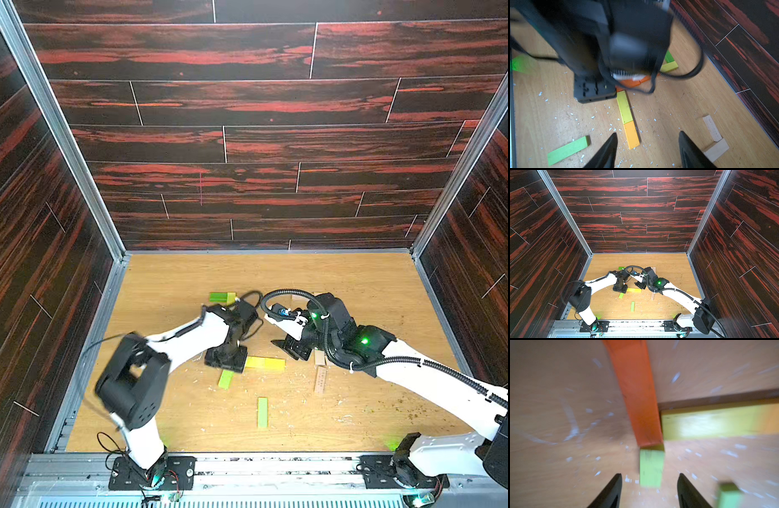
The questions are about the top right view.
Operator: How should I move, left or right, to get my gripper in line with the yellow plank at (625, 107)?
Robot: left
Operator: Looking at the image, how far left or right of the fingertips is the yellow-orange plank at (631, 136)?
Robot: left by 4.0 centimeters
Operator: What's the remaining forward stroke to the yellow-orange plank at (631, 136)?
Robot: 10.4 centimeters
